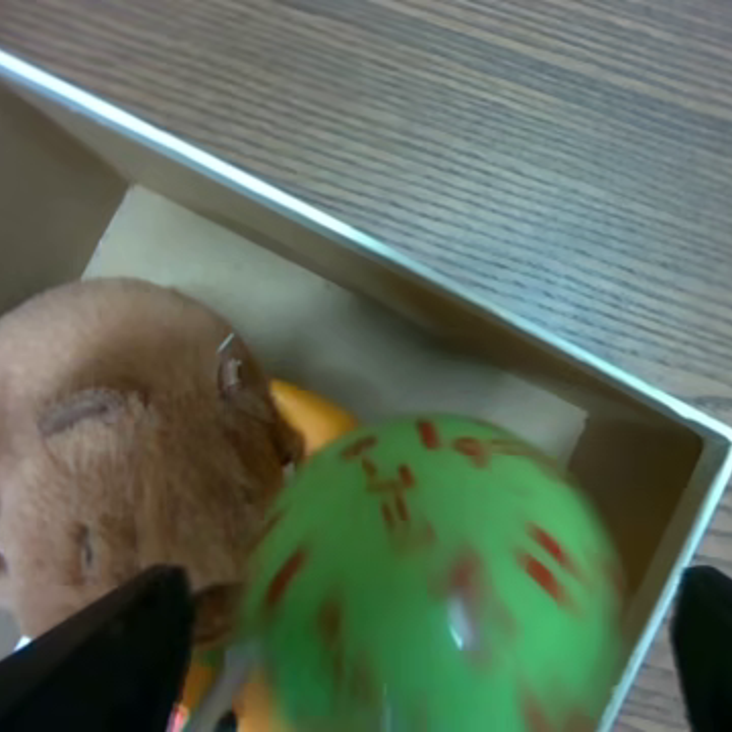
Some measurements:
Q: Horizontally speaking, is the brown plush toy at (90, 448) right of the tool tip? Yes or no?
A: No.
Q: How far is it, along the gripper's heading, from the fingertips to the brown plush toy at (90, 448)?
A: 42 millimetres.
